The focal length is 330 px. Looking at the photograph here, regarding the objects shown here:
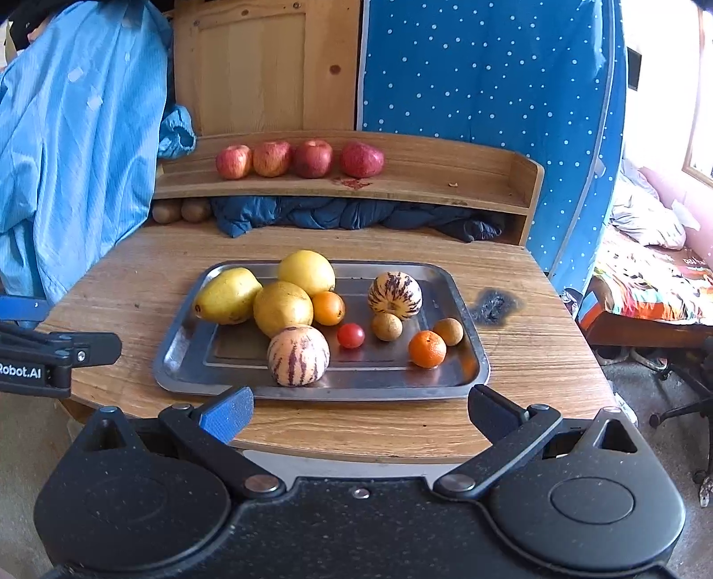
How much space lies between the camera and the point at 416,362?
0.933 feet

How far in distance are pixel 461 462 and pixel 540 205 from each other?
0.51 m

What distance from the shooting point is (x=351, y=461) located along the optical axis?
22.7 centimetres

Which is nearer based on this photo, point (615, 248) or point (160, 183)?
point (160, 183)

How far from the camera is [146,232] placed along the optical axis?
48.6cm

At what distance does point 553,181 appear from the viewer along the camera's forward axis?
49.0cm

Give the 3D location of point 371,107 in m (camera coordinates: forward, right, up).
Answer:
(0.481, 0.019, 0.331)

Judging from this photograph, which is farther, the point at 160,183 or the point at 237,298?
the point at 160,183

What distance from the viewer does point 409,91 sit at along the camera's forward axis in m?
0.45

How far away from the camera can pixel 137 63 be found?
0.38 meters

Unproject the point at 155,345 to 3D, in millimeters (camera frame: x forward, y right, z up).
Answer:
(293, -209, -40)

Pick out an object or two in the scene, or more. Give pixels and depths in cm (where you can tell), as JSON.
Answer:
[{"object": "steel tray", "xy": [186, 352], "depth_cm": 29.0}, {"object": "bed", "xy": [651, 275]}, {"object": "small red tomato", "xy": [350, 335], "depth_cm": 29.9}, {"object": "wooden shelf", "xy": [445, 182], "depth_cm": 51.0}, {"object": "dark blue cloth", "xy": [356, 213], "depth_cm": 49.1}]

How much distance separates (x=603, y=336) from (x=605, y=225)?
2.670 ft

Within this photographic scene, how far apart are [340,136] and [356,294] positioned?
11.95 inches

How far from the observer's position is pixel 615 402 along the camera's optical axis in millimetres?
250

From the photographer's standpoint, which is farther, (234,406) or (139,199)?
(139,199)

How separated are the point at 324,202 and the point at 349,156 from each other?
8.2cm

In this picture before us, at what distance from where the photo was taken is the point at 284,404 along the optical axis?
254mm
